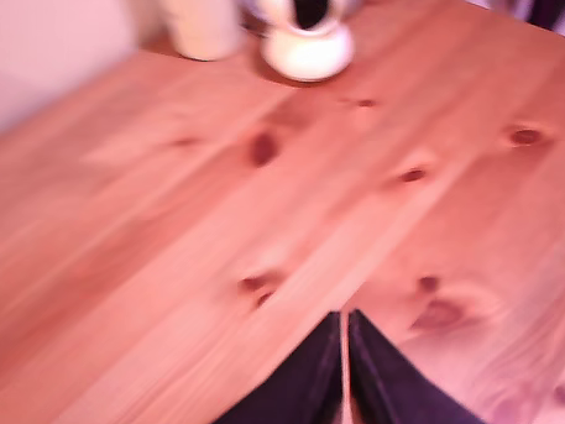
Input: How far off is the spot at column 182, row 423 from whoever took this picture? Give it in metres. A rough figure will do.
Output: Approx. 0.36 meters
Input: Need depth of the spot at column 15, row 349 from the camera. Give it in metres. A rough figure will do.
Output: Approx. 0.41 meters
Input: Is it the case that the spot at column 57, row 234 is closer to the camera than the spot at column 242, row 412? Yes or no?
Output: No
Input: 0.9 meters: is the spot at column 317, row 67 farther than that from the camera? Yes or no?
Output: No
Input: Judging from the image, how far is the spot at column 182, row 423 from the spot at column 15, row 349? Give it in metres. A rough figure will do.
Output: Approx. 0.14 meters
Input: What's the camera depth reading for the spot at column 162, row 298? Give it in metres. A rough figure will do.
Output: Approx. 0.42 meters
